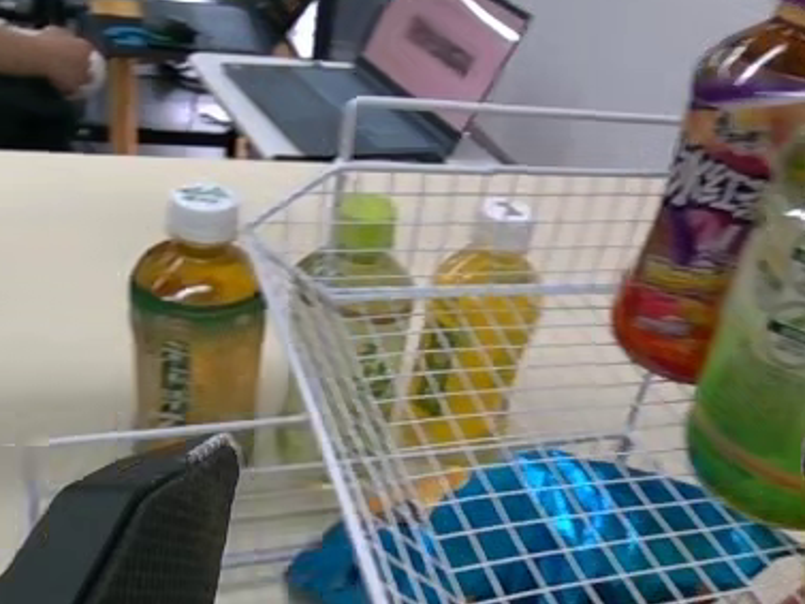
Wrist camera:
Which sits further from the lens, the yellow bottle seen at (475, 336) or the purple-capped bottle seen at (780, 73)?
The yellow bottle
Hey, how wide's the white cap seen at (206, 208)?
About 29 millimetres
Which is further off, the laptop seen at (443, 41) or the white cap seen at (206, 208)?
The laptop
